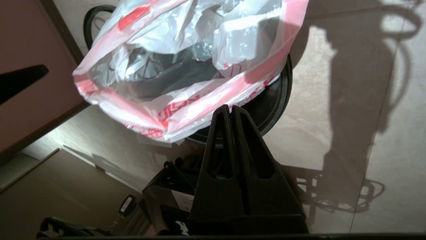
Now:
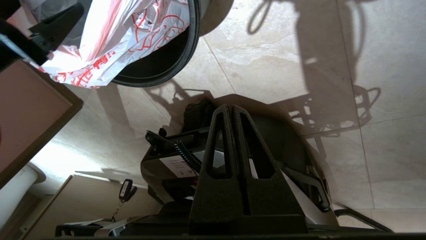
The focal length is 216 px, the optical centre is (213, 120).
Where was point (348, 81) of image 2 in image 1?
[362, 175]
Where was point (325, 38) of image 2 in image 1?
[357, 136]
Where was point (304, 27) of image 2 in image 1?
[343, 120]
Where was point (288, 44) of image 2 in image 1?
[322, 127]
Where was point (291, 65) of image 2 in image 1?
[317, 144]
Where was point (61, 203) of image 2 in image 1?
[40, 175]
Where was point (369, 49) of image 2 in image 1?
[391, 159]
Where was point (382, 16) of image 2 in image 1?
[414, 140]
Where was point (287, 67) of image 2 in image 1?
[313, 144]
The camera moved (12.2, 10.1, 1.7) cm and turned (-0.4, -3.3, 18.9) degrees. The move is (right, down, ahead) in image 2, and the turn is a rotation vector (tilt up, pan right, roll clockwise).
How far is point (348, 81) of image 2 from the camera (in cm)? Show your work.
In image 1: (362, 175)
Lens distortion: small
Without the rotation = (362, 175) rotated by (0.4, 3.3, -18.9) degrees = (391, 120)
Disparity in x = 391 - 348 = 43 px
Pixels from centre = 391 - 213 = 178 px
Depth = (focal length * move right - pixels from centre * move ahead) / disparity = (216 * 12.2 - 178 * 1.7) / 43 = (2635.2 - 302.6) / 43 = 2332.6 / 43 = 54.2 cm
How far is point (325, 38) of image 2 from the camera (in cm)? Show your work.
In image 1: (357, 136)
Lens distortion: small
Without the rotation = (357, 136) rotated by (0.4, 3.3, -18.9) degrees = (373, 84)
Disparity in x = 373 - 325 = 48 px
Pixels from centre = 373 - 213 = 160 px
Depth = (focal length * move right - pixels from centre * move ahead) / disparity = (216 * 12.2 - 160 * 1.7) / 48 = (2635.2 - 272) / 48 = 2363.2 / 48 = 49.2 cm
